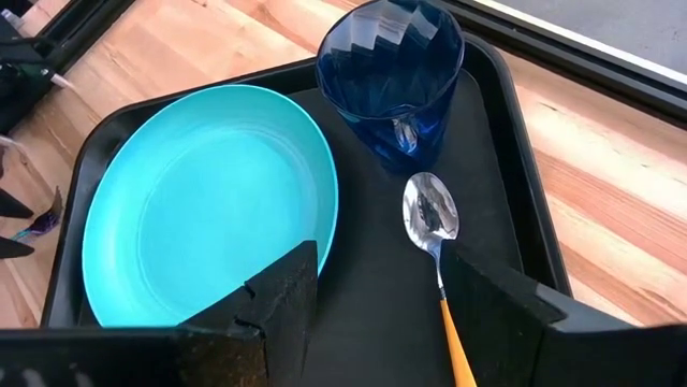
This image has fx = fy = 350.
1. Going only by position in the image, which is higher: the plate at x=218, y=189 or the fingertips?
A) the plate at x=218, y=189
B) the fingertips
A) the plate at x=218, y=189
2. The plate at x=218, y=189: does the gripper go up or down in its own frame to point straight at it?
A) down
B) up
A) down
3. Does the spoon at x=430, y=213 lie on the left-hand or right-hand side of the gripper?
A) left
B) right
B) right
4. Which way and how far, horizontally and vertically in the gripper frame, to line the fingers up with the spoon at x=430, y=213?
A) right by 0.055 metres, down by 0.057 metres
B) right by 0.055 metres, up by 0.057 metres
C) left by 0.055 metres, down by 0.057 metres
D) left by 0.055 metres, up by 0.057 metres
A) right by 0.055 metres, down by 0.057 metres
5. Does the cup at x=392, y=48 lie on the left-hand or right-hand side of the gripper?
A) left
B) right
B) right
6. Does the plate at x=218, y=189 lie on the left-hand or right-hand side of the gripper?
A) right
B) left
B) left
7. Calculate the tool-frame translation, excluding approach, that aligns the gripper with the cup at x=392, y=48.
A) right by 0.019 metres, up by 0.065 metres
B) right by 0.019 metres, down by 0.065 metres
A) right by 0.019 metres, up by 0.065 metres
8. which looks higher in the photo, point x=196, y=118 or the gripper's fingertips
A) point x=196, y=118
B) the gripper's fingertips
A) point x=196, y=118
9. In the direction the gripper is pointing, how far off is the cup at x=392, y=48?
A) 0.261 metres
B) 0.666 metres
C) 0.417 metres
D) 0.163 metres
D) 0.163 metres
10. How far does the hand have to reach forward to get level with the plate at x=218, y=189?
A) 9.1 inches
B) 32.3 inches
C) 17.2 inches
A) 9.1 inches
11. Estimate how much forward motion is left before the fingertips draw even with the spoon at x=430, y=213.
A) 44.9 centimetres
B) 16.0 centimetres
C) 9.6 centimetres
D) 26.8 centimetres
B) 16.0 centimetres
